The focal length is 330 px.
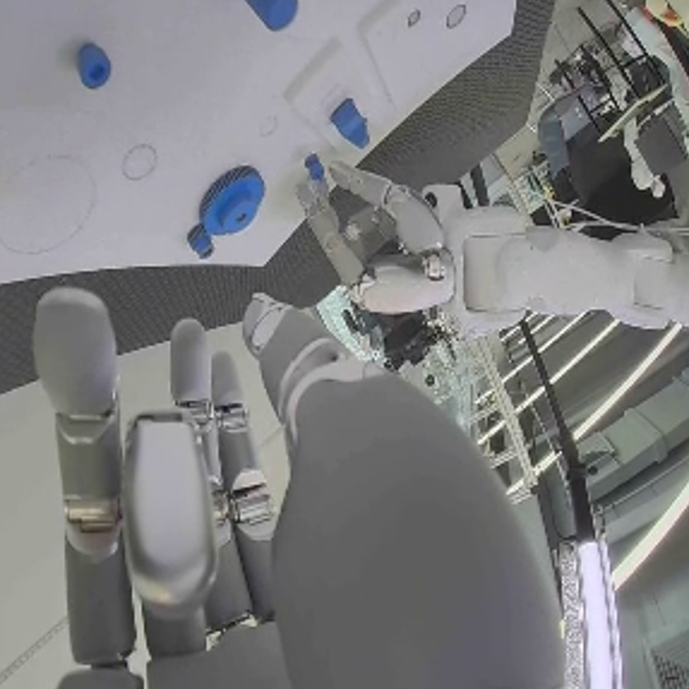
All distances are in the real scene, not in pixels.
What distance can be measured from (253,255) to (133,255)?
7.02 inches

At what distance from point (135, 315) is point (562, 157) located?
2.275m

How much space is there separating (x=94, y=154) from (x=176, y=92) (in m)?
0.055

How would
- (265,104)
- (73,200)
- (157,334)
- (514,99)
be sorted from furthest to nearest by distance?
(514,99) > (157,334) > (265,104) > (73,200)

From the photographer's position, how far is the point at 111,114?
0.136 m

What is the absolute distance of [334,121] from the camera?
0.261 m

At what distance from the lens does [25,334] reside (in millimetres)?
194

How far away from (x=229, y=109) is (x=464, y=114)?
0.363 metres

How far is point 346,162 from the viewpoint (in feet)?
1.186

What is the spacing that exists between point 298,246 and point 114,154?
33.4 centimetres

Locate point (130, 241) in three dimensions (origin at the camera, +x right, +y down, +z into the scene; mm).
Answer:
(-168, -74, 224)

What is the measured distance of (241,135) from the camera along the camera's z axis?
224 millimetres

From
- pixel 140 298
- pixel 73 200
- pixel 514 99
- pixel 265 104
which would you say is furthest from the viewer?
pixel 514 99

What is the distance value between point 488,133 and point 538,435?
8.913 feet

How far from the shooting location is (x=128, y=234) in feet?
0.705

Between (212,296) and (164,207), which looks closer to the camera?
(164,207)

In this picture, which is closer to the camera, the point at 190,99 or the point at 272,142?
the point at 190,99

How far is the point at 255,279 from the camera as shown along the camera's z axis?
478mm

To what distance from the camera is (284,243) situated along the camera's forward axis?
0.444 meters

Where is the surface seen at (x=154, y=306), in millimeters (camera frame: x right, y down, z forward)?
(-209, -42, 323)

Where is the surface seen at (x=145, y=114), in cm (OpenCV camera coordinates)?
(-11.0, -11.4, 15.3)

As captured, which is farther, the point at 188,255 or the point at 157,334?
the point at 157,334

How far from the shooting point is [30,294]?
0.173 m
